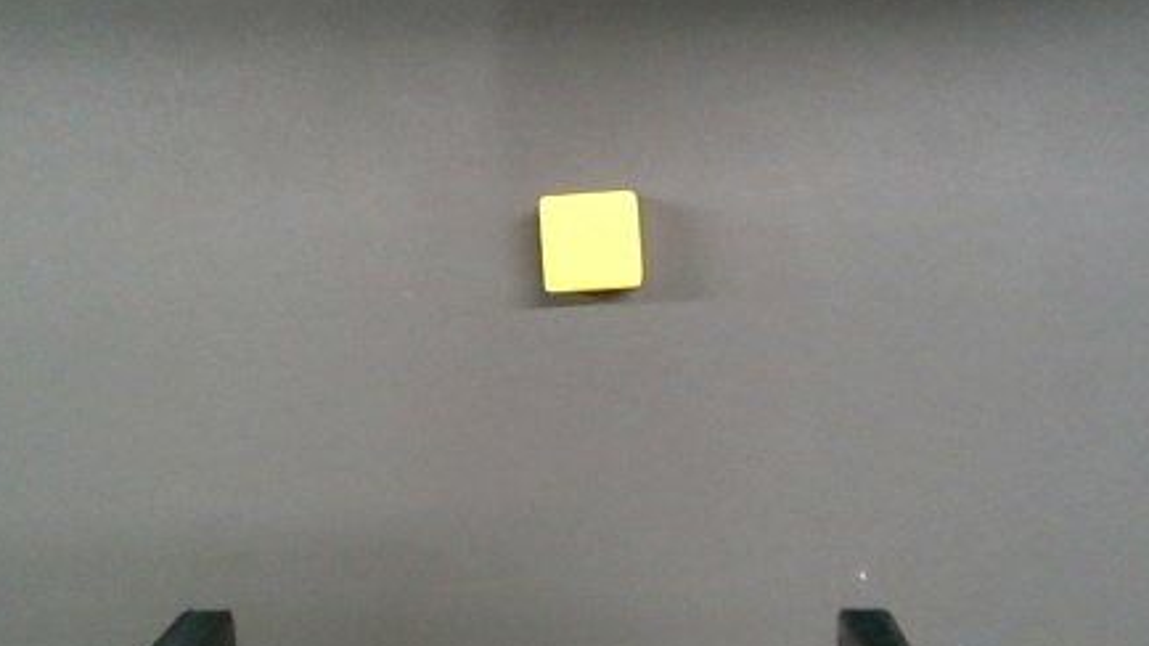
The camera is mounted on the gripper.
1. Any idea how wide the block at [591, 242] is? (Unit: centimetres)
5
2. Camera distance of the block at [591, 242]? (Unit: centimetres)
53
